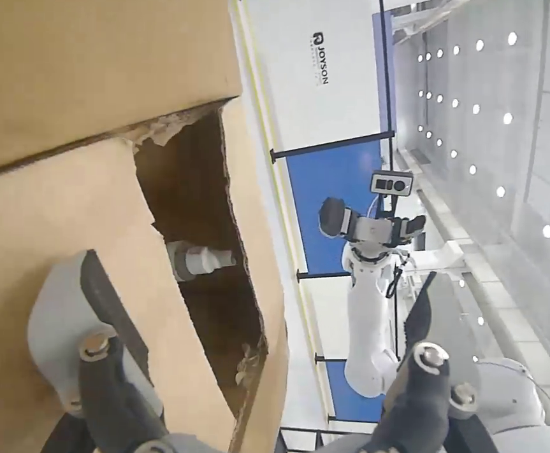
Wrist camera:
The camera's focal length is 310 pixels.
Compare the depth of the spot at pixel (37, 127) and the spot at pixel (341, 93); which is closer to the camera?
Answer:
spot at pixel (37, 127)
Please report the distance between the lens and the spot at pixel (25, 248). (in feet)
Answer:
0.3
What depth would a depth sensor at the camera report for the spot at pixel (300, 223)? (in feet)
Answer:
11.2
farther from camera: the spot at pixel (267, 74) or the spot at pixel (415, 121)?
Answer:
spot at pixel (415, 121)
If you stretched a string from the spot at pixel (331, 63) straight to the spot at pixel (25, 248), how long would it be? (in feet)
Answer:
9.7
